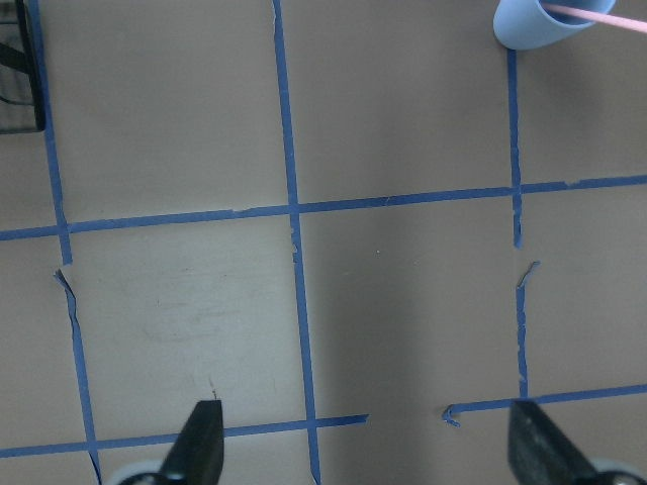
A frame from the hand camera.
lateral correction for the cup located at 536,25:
Right 17 cm
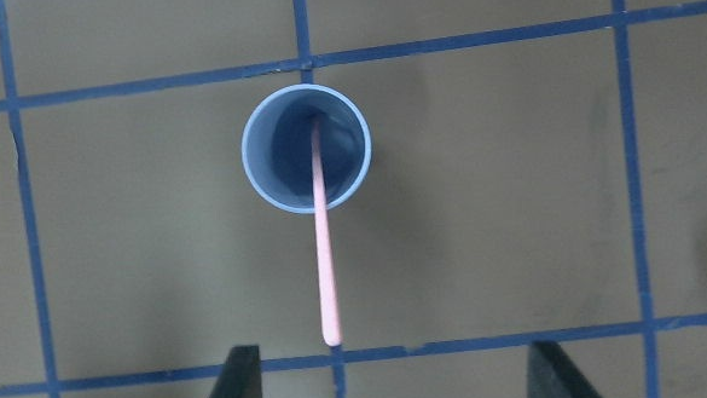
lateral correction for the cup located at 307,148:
Left 5 cm
